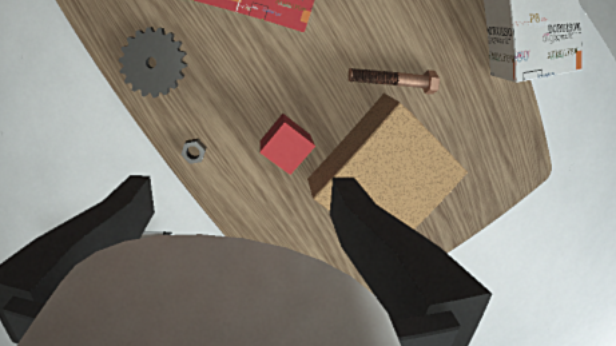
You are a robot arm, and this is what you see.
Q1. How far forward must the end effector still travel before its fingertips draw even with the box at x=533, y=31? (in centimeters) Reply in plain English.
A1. Counting only the direction the gripper points, the box at x=533, y=31 is ahead of the jaw tips by 8.1 cm.

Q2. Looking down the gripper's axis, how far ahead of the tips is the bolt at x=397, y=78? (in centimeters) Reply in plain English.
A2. The approach depth from the fingertips to the bolt at x=397, y=78 is about 10.6 cm.

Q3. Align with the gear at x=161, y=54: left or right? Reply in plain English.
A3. For alignment with the gear at x=161, y=54, the direction of travel is left.

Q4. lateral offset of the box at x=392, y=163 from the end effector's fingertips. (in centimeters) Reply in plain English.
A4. Centering the tool tip on the box at x=392, y=163 calls for a sideways translation of 9.7 cm right.

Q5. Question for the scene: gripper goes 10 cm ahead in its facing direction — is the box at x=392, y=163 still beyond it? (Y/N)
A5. N.

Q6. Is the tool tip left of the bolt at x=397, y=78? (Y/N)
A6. Y.

